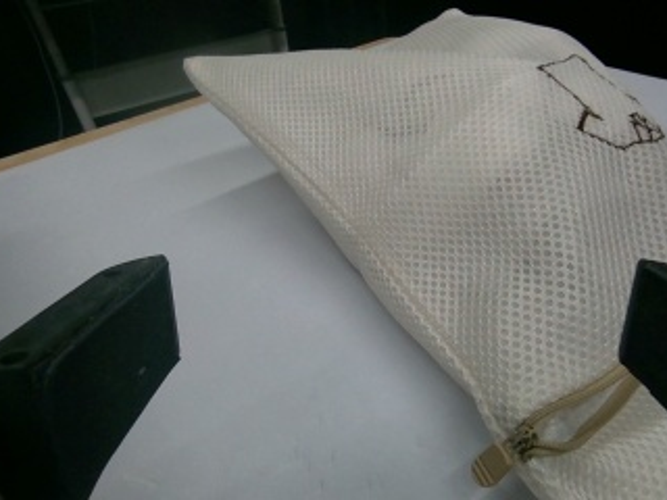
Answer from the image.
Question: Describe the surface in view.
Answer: A flat, white tabletop

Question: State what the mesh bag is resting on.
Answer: The mesh bag is on a white tabletop.

Question: Estimate depth: the bag @ 495,178. I need it in centimetres.
Answer: Approximately 19.6 cm.

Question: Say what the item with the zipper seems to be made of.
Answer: White mesh fabric

